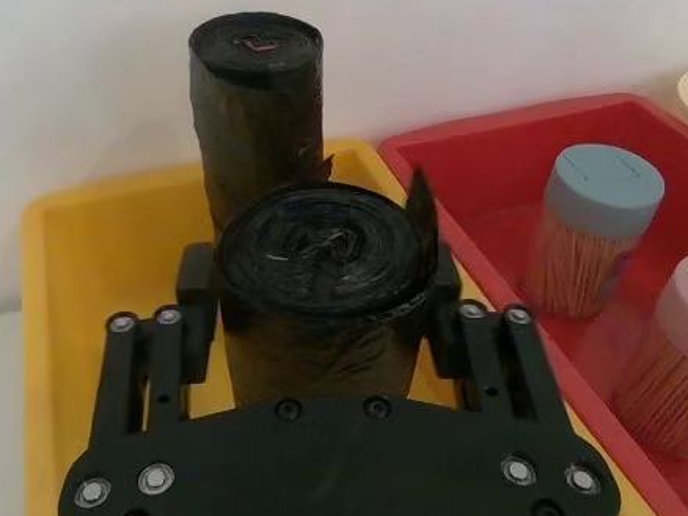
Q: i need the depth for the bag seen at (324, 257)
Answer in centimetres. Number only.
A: 16
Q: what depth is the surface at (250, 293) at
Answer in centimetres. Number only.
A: 15
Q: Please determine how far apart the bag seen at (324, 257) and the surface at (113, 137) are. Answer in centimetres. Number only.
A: 19
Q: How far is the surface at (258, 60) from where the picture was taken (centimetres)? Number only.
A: 20
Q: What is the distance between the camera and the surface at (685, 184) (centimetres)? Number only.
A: 36
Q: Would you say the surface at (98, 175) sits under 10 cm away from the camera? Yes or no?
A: No
